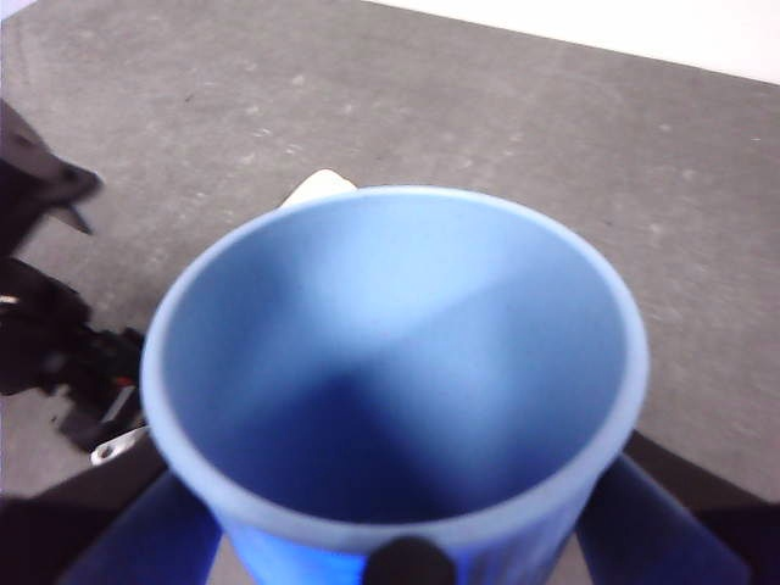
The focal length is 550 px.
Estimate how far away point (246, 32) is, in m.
0.685
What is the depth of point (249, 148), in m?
0.550
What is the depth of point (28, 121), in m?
0.581
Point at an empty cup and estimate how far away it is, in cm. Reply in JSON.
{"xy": [391, 366], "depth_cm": 13.1}
